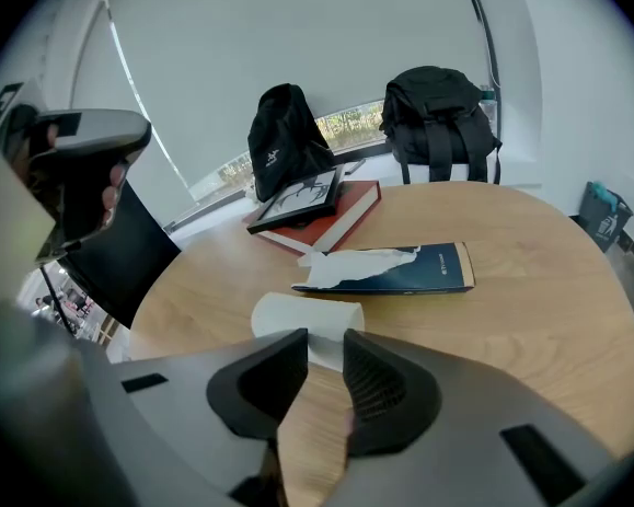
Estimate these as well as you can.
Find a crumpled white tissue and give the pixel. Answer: (354,266)
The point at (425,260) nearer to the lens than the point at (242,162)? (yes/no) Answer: yes
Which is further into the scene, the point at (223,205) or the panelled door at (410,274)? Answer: I can't spot any panelled door.
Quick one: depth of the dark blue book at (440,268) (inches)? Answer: about 4 in
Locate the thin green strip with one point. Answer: No thin green strip in view, so I can't say.
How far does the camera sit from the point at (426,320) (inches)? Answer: about 5 in
